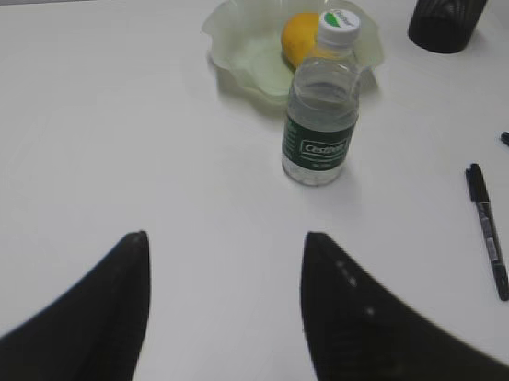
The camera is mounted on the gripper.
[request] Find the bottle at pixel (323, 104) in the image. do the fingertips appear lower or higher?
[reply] The fingertips are lower in the image.
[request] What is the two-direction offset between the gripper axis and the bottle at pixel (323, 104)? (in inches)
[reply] Move the gripper 3.4 inches to the right and 1.2 inches down.
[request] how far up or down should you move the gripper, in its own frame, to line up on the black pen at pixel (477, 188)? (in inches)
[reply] It's 4.8 inches down.
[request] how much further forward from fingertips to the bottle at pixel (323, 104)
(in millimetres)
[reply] Close to 257 millimetres.
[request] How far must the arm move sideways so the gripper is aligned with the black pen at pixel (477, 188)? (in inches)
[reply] About 9.7 inches to the right, I think.
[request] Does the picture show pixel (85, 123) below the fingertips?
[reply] No.
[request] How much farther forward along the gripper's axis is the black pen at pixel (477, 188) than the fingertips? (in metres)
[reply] Looks like 0.291 metres.
